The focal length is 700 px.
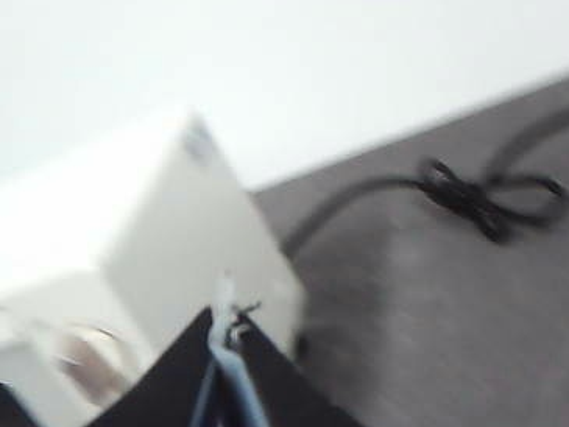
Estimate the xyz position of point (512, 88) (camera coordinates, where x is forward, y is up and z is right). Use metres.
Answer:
(0.768, 0.134, 0.240)

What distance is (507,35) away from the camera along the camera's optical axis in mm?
745

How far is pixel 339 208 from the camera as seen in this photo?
28.38 inches

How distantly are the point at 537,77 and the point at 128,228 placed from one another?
548mm

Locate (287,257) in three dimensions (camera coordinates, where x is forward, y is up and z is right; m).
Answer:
(0.679, -0.043, 0.003)

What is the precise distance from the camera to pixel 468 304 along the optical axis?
0.509 metres

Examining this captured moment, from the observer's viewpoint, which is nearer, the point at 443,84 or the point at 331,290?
the point at 331,290

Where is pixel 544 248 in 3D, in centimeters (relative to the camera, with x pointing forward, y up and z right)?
(52.5, -2.5, 18.5)

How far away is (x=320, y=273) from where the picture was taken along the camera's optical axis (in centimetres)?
63.3

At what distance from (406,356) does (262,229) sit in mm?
137

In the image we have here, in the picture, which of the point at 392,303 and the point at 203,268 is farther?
the point at 392,303

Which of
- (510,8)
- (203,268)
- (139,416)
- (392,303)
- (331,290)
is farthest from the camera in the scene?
(510,8)

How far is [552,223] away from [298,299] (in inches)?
7.79

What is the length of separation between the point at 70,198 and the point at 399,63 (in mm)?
457

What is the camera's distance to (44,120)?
84.0 centimetres

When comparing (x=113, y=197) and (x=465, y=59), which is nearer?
(x=113, y=197)

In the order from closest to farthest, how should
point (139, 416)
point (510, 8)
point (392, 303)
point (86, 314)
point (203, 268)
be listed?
point (139, 416), point (86, 314), point (203, 268), point (392, 303), point (510, 8)

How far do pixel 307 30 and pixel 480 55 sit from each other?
18.4 centimetres

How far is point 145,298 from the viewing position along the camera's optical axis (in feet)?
1.176

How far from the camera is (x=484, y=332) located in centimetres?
47.8

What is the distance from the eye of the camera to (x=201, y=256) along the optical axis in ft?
1.407

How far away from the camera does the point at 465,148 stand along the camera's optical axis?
2.337 feet

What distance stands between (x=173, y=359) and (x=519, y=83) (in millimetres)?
733
